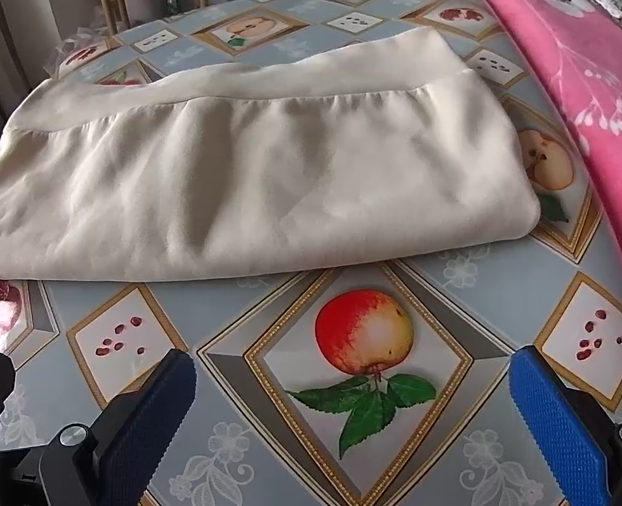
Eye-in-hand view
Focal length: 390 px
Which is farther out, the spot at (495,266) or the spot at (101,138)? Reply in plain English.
Of the spot at (495,266) and the spot at (101,138), the more distant from the viewpoint is the spot at (101,138).
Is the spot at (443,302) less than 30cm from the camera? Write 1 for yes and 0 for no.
1
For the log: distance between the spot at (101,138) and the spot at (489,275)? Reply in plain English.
The spot at (101,138) and the spot at (489,275) sit about 31.6cm from each other.
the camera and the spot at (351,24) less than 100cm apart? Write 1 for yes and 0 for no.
1
